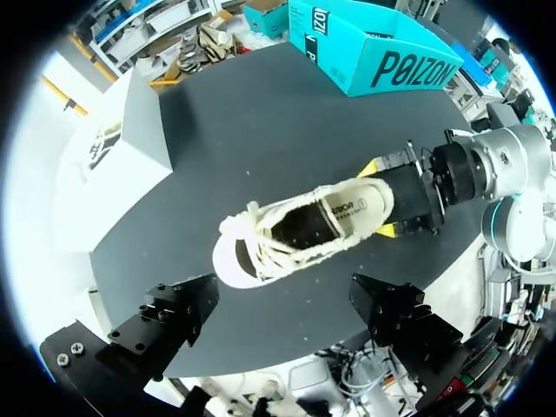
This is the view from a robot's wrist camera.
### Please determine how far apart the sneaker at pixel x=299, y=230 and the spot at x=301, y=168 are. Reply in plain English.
127 mm

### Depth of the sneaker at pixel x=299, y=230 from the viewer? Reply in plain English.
192 mm from the camera.

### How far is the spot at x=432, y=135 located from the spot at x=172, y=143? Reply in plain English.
Approximately 562 mm.

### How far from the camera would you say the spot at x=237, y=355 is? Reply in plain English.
Approximately 242 mm.

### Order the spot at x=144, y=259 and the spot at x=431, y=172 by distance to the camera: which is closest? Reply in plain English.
The spot at x=431, y=172 is nearer.

